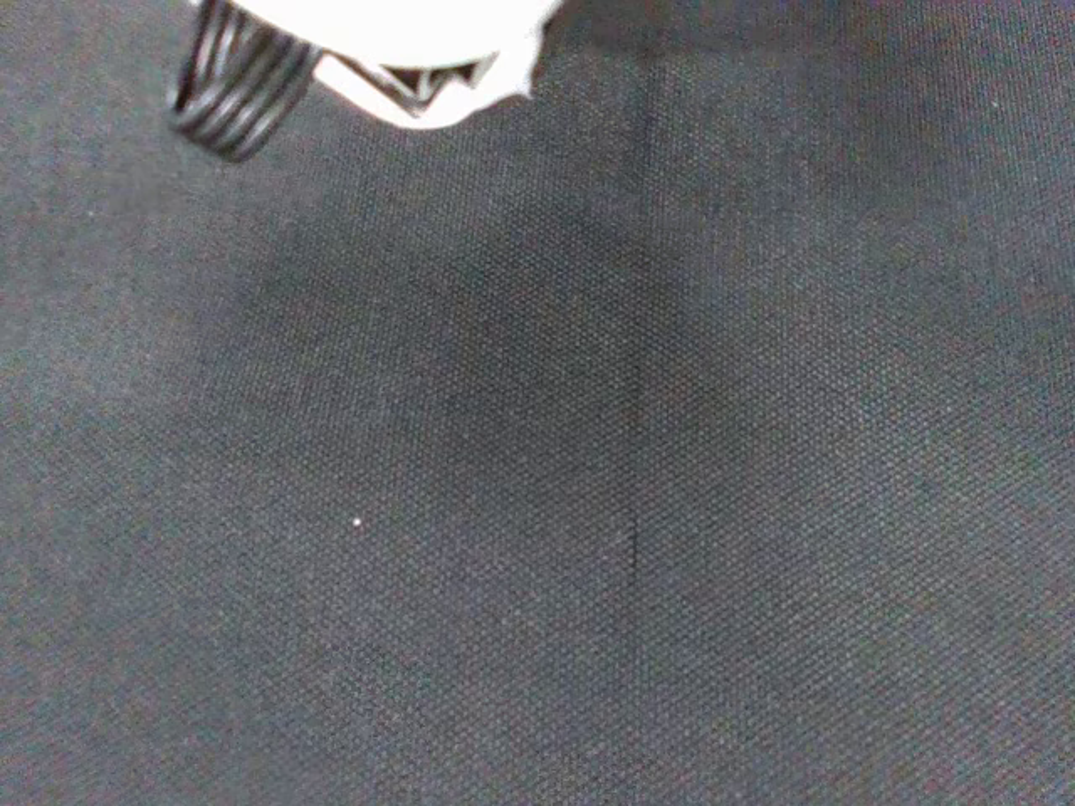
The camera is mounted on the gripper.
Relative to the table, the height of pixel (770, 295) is 0 mm.
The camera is 114 mm above the table.
